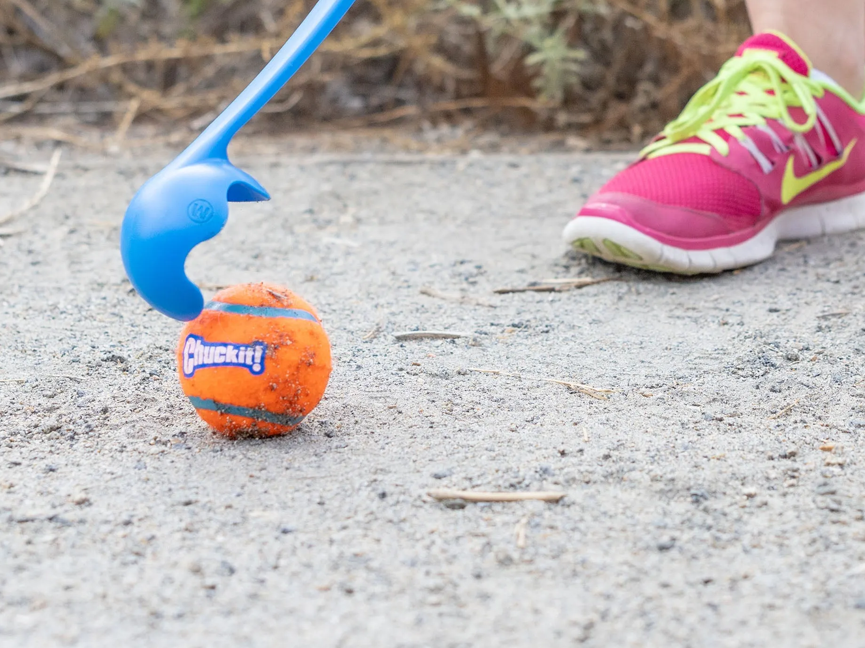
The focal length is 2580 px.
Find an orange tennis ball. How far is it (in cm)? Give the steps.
Position in the image: (255, 362)
Edge pixels: (207, 422), (300, 298)
Span in the image = √((300 - 207)² + (422 - 298)²) = 155 px
Actual span ≈ 6.7 cm
Depth = focal length · actual span / span in the image = 2580 · 6.7 / 155 = 111.5 cm
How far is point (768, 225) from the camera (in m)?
1.379
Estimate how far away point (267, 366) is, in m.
1.097
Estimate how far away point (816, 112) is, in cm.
139.1
